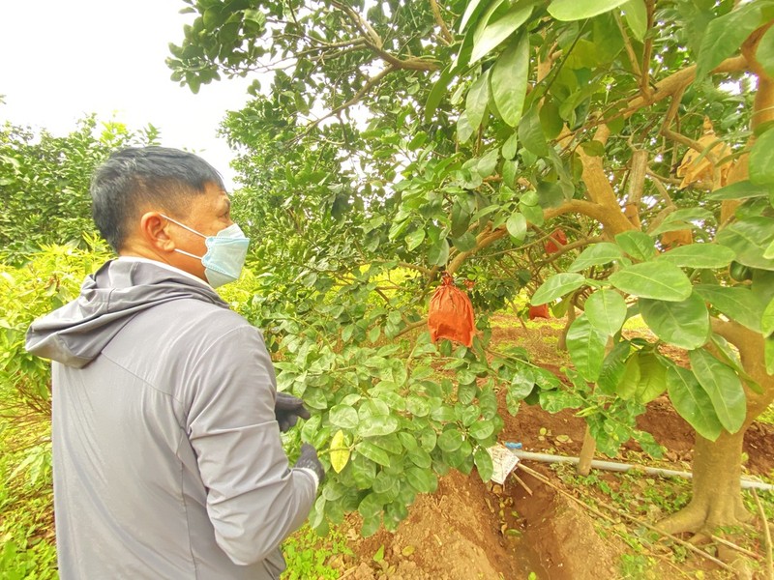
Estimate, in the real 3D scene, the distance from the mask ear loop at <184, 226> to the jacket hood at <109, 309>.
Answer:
~188mm.
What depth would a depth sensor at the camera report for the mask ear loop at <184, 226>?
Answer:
~709mm.
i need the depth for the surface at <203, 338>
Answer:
~582mm.
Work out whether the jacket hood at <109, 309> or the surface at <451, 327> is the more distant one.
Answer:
The surface at <451, 327>.
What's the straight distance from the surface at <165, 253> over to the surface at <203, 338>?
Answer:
~232mm.
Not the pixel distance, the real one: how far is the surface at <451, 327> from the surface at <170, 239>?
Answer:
~670mm.
